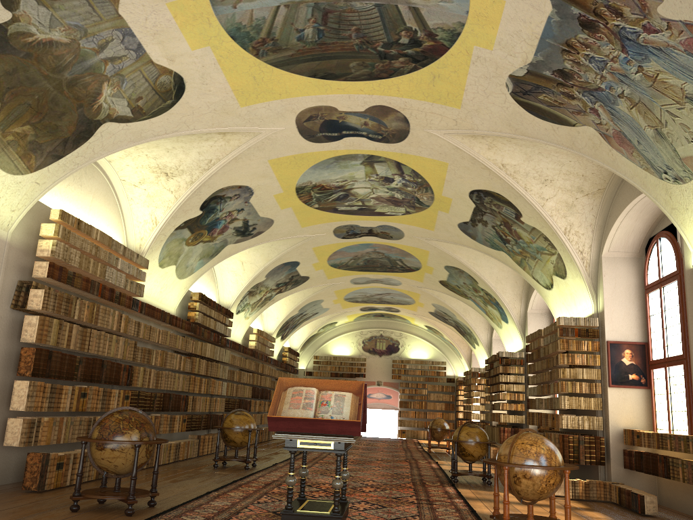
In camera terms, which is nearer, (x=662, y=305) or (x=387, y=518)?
(x=387, y=518)

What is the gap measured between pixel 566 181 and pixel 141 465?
999 cm

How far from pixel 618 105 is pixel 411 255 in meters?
14.0

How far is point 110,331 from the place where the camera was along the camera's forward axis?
13155 mm

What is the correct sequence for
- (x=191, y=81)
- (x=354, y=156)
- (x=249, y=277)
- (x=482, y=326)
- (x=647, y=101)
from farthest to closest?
(x=482, y=326) > (x=249, y=277) > (x=354, y=156) > (x=191, y=81) > (x=647, y=101)

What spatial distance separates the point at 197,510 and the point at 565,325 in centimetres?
875

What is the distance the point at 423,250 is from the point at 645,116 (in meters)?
13.1

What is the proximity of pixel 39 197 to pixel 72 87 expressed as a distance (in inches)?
87.2

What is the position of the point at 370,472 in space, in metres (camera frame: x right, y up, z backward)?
(0.61, -5.10, -15.24)

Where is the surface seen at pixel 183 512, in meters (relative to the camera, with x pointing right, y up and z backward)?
(-2.31, -3.40, -8.47)

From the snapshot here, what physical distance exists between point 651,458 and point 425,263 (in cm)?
1285

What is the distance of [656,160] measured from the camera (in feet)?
29.6

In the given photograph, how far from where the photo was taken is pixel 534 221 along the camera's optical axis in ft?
46.4

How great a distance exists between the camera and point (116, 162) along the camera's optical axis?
13.2m

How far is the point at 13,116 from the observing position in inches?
353

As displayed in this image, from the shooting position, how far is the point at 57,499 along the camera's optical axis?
362 inches

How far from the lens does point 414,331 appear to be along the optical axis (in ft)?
129

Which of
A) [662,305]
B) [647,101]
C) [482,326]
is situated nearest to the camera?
[647,101]

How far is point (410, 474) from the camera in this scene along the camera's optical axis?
50.8ft

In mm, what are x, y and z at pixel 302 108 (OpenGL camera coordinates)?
(-881, 3294, -12107)

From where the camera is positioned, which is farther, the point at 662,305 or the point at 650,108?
the point at 662,305

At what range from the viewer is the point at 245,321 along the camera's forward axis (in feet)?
81.5

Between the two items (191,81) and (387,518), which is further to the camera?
(191,81)
